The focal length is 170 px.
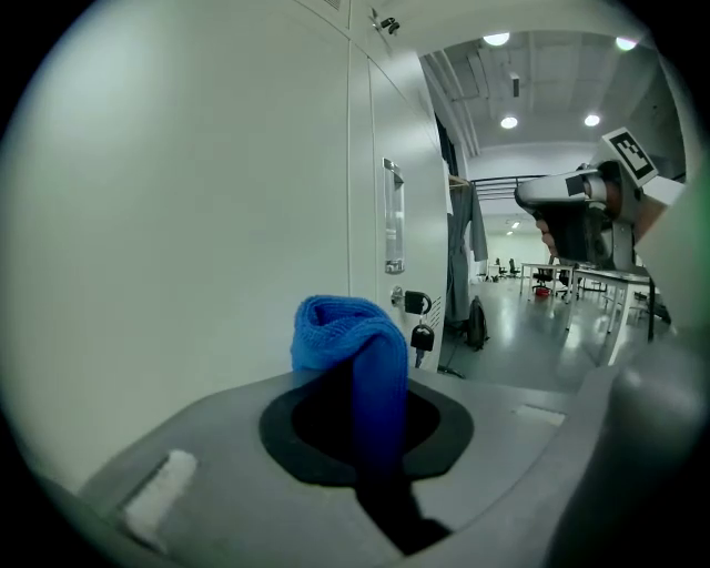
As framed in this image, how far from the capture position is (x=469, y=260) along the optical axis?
100.2cm

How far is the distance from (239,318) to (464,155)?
6897 mm

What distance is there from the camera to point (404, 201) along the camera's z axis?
6.49 inches

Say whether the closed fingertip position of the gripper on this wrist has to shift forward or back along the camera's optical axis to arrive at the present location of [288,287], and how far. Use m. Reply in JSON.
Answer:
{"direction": "back", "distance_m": 0.032}

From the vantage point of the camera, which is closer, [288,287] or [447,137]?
[288,287]

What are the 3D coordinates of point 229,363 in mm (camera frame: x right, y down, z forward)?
(-54, 35, 56)

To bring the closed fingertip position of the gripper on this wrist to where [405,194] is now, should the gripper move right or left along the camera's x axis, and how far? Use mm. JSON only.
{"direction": "right", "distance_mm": 45}

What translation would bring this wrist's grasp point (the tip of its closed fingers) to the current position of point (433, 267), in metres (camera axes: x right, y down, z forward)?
(0.115, -0.075, 0.145)

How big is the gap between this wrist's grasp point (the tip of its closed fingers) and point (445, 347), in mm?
1595

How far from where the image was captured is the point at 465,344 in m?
1.392

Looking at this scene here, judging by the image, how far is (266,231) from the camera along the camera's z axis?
6.7 cm

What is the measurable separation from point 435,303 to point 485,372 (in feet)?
4.227

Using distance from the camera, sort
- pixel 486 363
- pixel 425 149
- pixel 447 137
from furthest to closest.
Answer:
pixel 447 137
pixel 486 363
pixel 425 149

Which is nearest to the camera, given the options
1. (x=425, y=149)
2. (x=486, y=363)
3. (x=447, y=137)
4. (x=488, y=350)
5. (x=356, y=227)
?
(x=356, y=227)

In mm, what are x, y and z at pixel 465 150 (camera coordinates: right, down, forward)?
(3661, -4436, 4197)

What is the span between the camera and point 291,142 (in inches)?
2.67

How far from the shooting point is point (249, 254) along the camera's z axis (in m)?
0.062

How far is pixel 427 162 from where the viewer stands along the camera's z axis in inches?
9.13

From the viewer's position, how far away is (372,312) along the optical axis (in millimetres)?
84

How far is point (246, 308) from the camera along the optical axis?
6.3cm

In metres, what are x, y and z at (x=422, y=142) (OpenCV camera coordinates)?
(0.105, -0.224, 0.214)

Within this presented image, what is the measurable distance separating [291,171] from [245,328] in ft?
0.252

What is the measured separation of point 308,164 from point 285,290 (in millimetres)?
68

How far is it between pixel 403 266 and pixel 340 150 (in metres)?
0.120

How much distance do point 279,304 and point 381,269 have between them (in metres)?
0.088

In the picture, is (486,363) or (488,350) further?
(488,350)

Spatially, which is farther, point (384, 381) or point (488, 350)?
point (488, 350)
